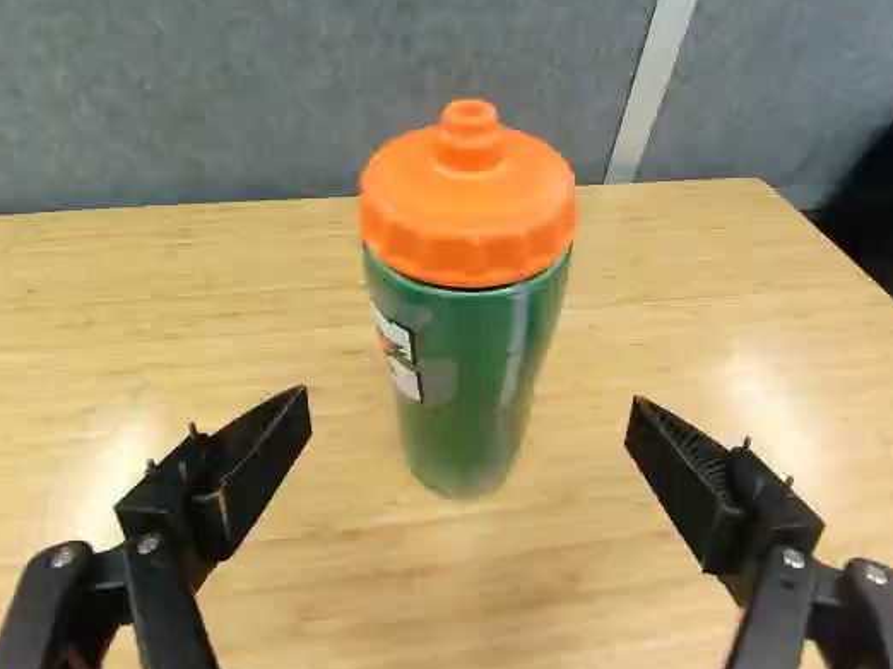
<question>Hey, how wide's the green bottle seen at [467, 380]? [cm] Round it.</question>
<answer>6 cm</answer>
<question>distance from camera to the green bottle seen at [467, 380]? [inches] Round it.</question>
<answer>6 in</answer>
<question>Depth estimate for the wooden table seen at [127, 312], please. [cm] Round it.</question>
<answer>34 cm</answer>
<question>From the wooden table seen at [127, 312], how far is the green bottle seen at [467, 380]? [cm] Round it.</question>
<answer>35 cm</answer>
